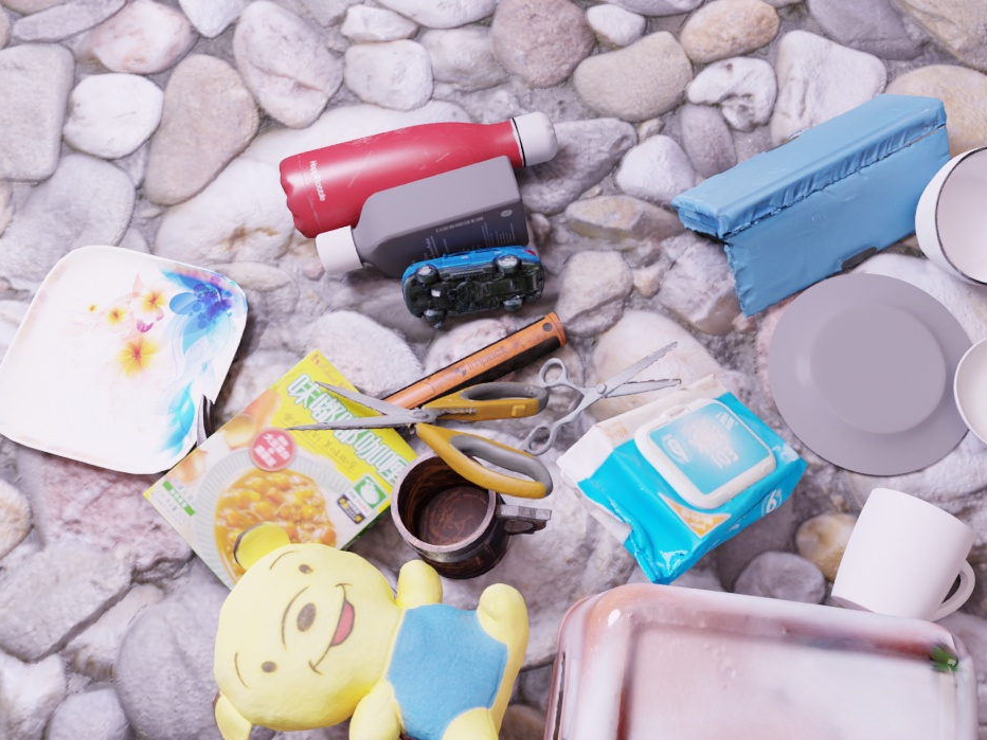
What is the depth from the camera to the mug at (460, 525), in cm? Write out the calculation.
Edges: (409, 466), (542, 529)
Actual size parallel to the image plane ≈ 11.0 cm
Size in pixels = √((542 - 409)² + (529 - 466)²) = 147 px
Focal length ≈ 970 px
Distance from the camera = focal length · actual size / size in pixels = 970 · 11.0 / 147 = 72.6 cm
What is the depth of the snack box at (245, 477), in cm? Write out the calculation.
Edges: (199, 557), (372, 411)
Actual size parallel to the image plane ≈ 17.3 cm
Size in pixels = √((372 - 199)² + (557 - 411)²) = 226 px
Distance from the camera = focal length · actual size / size in pixels = 970 · 17.3 / 226 = 74.3 cm
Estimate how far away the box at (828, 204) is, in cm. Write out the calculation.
Edges: (692, 230), (943, 103)
Actual size parallel to the image plane ≈ 24.8 cm
Size in pixels = √((943 - 692)² + (230 - 103)²) = 281 px
Distance from the camera = focal length · actual size / size in pixels = 970 · 24.8 / 281 = 85.6 cm
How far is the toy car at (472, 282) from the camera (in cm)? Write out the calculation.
Edges: (403, 299), (543, 269)
Actual size parallel to the image plane ≈ 12.1 cm
Size in pixels = √((543 - 403)² + (299 - 269)²) = 143 px
Distance from the camera = focal length · actual size / size in pixels = 970 · 12.1 / 143 = 82.1 cm
